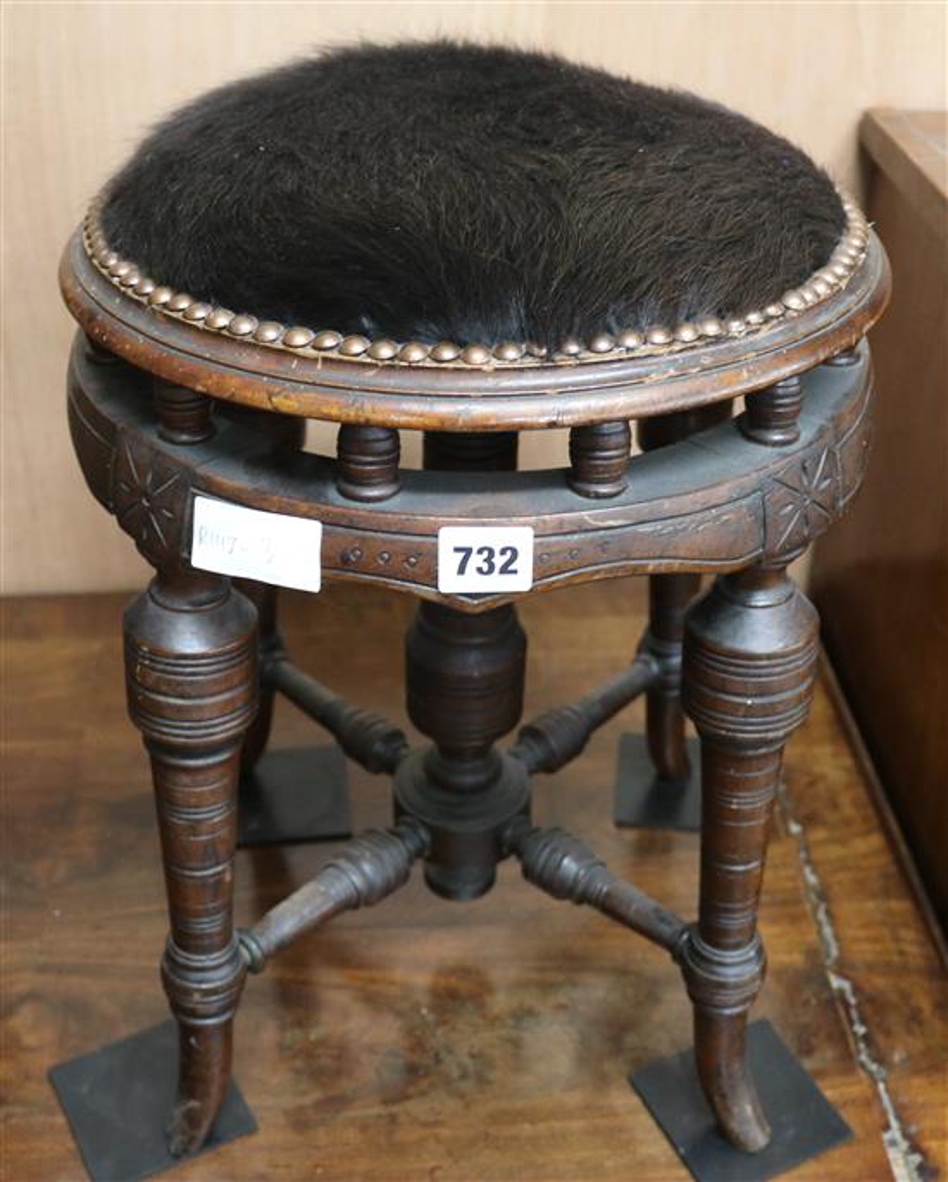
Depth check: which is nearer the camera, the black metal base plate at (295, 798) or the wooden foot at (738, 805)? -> wooden foot
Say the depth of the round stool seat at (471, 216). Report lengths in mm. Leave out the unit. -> 1145
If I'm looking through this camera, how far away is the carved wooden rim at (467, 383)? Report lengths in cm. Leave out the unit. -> 108.7
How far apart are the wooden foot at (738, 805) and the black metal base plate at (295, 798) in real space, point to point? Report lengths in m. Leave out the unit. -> 0.444
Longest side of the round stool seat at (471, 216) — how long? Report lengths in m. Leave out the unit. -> 0.356
